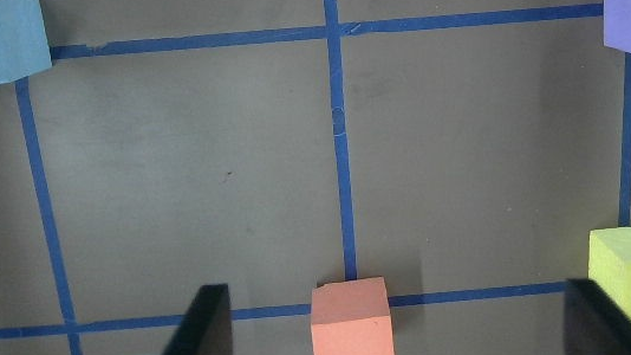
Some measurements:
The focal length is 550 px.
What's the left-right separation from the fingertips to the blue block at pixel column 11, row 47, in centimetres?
24.7 centimetres to the left.
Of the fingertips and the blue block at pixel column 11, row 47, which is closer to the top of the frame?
The blue block at pixel column 11, row 47.
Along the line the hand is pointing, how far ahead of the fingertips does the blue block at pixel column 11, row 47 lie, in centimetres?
22.4 centimetres.
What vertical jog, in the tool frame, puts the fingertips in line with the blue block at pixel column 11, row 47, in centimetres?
6.6 centimetres up.
